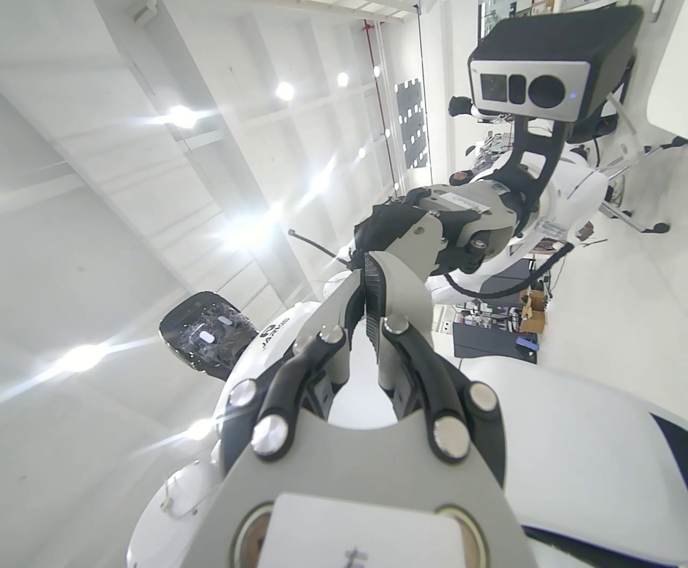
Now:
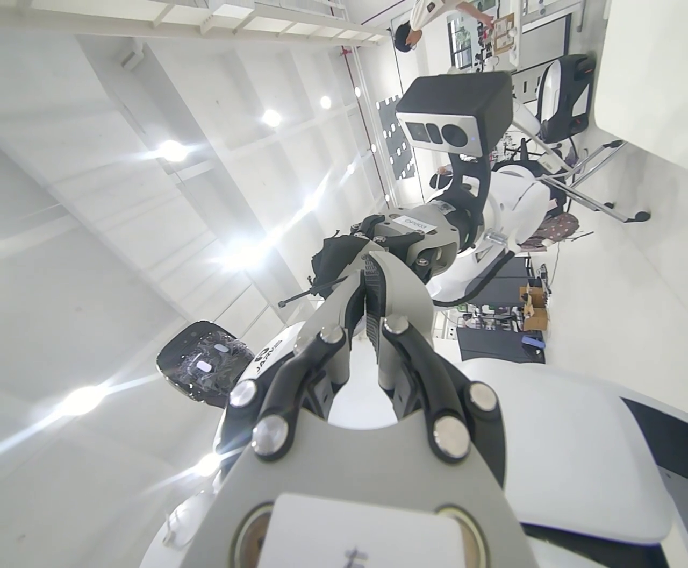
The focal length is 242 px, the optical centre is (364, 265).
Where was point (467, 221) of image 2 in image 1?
[521, 205]
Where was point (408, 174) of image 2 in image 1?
[420, 164]
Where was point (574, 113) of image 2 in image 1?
[603, 113]
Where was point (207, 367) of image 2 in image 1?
[210, 338]
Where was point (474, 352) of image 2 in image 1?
[468, 348]
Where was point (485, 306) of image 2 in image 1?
[483, 305]
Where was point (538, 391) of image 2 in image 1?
[557, 396]
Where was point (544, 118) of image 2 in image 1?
hidden
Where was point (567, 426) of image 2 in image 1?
[586, 434]
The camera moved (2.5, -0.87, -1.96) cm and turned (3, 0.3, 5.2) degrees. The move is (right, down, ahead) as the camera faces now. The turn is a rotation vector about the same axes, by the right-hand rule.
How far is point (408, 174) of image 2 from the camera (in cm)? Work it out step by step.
Same point in image 1: (420, 164)
Lens distortion: small
With the camera's turn undone = (420, 164) rotated by (-3, -0.3, -5.2) degrees = (409, 174)
Parallax in x = 409 - 408 = 1 px, too small to triangulate
Estimated depth ≈ 686.0 cm
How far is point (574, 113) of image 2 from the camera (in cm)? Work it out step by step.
Same point in image 1: (603, 113)
Lens distortion: small
With the camera's turn undone = (603, 113) rotated by (-3, -0.3, -5.2) degrees = (579, 111)
Parallax in x = 579 - 574 = 5 px, too small to triangulate
Estimated depth ≈ 223.6 cm
